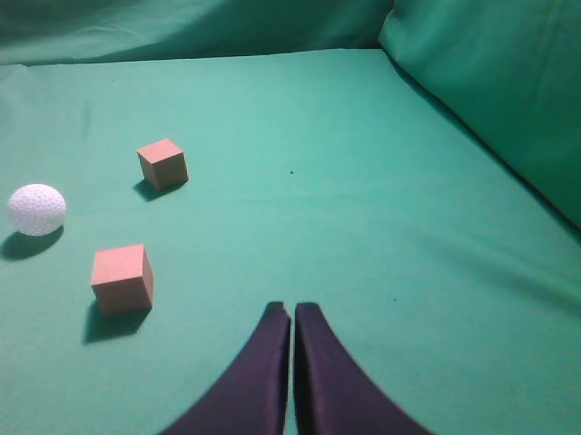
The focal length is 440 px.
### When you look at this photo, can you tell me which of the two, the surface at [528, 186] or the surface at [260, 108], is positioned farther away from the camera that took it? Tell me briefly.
The surface at [260, 108] is further.

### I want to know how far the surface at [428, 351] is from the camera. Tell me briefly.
About 0.263 m from the camera.

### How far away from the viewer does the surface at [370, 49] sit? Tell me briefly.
0.691 m, roughly.

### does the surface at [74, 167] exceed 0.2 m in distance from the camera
Yes.

